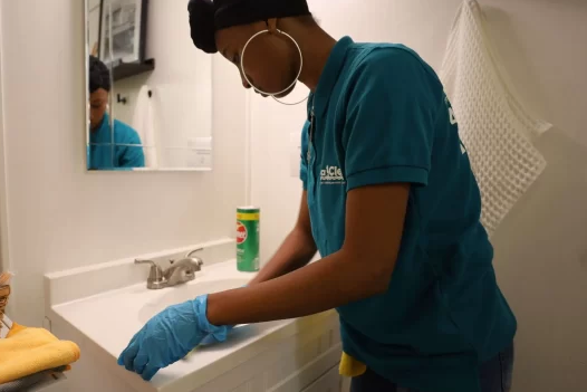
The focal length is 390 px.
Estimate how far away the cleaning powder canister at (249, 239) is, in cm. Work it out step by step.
Edge pixels: (247, 206), (247, 272)
Real span ≈ 22.4 cm
Span in pixels = 272 − 206 = 66 px
Distance = focal length × real span ÷ span in pixels = 390 × 22.4 ÷ 66 = 132.4 cm
